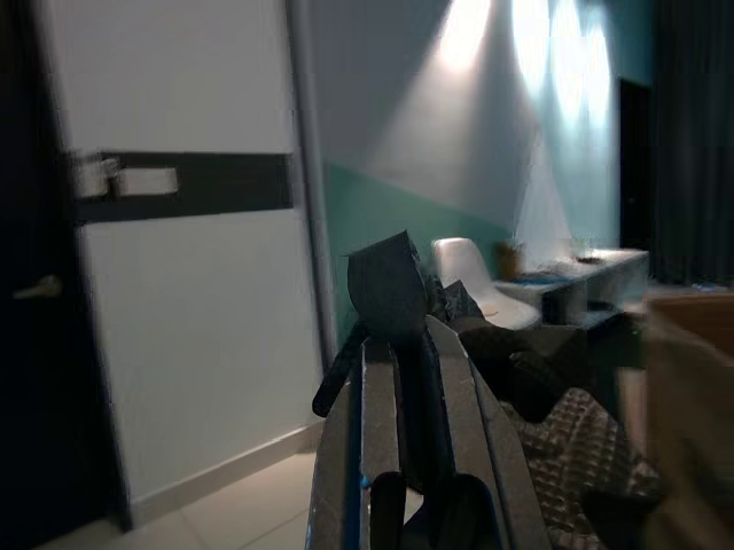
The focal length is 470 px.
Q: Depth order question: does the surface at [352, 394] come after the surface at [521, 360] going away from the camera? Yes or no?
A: No.
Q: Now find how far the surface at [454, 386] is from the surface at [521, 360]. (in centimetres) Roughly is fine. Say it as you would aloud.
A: Three centimetres.
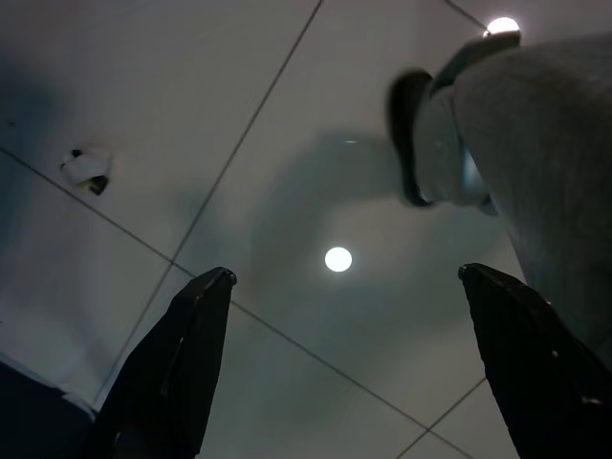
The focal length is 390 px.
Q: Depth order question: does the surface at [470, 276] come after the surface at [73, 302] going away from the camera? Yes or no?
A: No.
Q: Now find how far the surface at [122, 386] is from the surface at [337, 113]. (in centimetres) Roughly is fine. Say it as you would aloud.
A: Fifty-six centimetres.
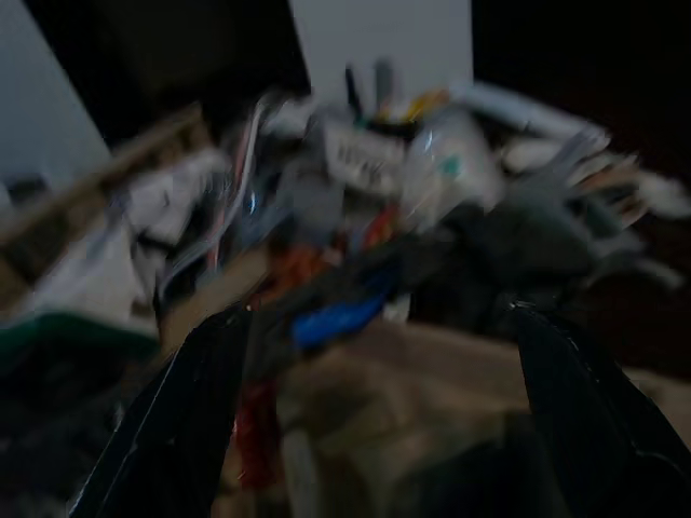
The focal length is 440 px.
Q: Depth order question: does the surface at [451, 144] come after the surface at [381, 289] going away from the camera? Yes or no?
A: Yes.
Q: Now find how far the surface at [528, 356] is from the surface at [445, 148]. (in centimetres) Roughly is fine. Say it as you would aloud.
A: Thirty-three centimetres.
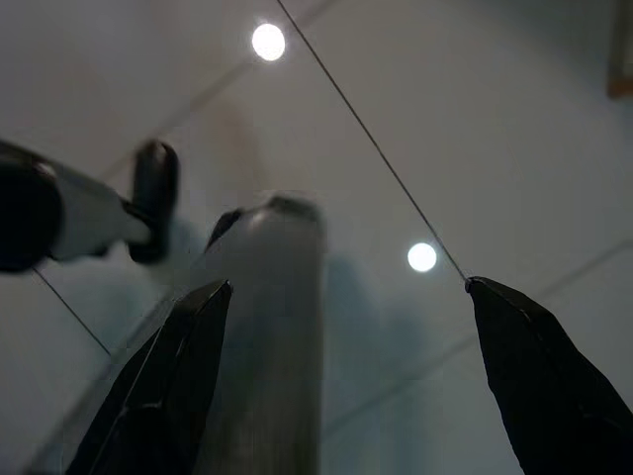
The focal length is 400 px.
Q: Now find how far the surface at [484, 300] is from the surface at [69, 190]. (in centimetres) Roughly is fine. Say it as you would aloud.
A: Thirty-nine centimetres.
